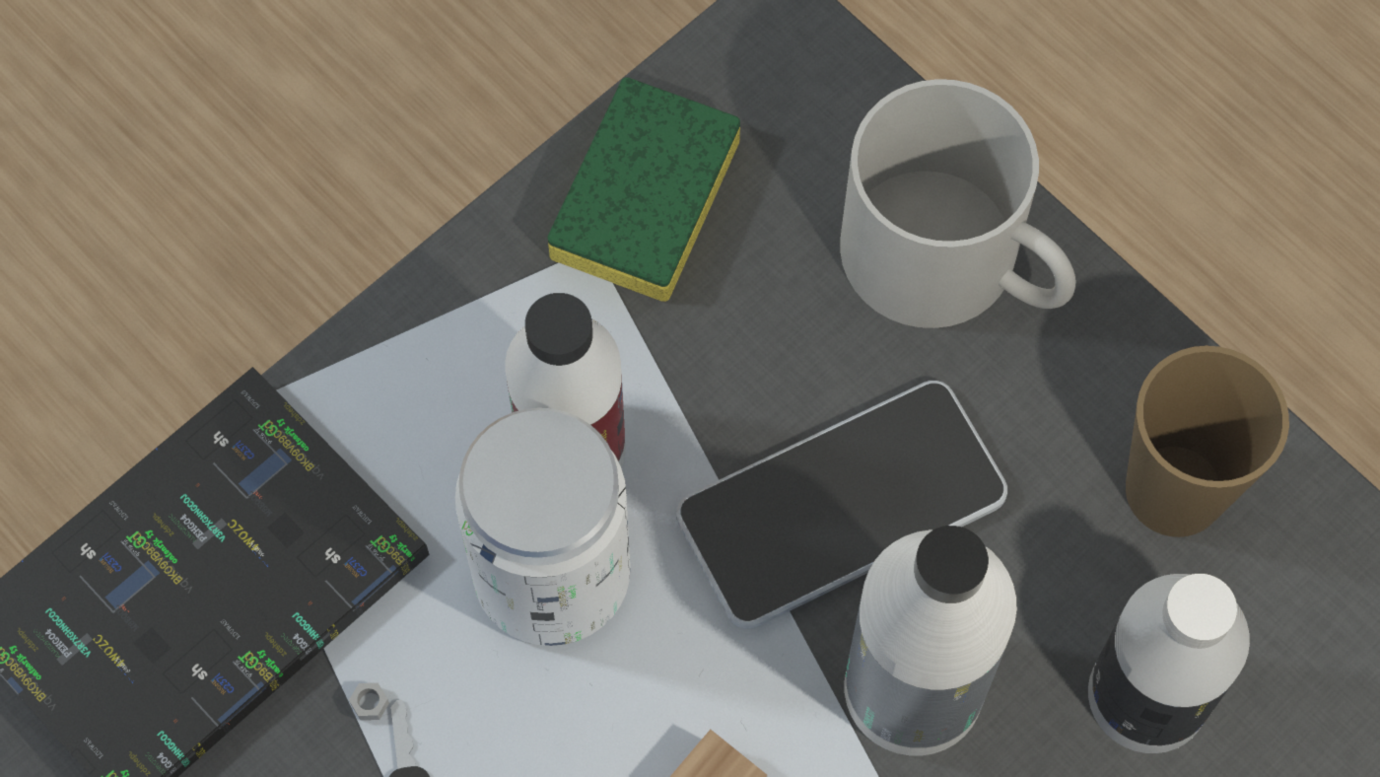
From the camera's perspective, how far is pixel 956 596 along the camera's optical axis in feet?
3.543

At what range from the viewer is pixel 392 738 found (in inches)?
49.29

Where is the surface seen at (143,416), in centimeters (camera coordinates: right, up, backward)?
(-41.7, -2.1, -199.9)

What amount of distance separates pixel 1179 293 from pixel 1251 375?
2.714ft

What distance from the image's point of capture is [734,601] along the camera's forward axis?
4.165 ft

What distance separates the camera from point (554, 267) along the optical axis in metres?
1.346

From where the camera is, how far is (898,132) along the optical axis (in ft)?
4.317

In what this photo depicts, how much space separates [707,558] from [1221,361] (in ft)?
0.866

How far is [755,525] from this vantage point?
4.214 feet

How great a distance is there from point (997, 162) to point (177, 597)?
460mm

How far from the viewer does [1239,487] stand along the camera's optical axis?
47.40 inches

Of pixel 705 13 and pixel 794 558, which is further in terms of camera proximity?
pixel 705 13

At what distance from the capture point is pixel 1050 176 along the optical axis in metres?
2.079

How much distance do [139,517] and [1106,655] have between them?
1.541 feet

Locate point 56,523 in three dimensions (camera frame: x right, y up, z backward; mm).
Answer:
(-476, -101, -1966)

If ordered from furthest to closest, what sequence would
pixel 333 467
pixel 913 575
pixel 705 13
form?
pixel 705 13 > pixel 333 467 > pixel 913 575

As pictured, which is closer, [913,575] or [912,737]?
[913,575]
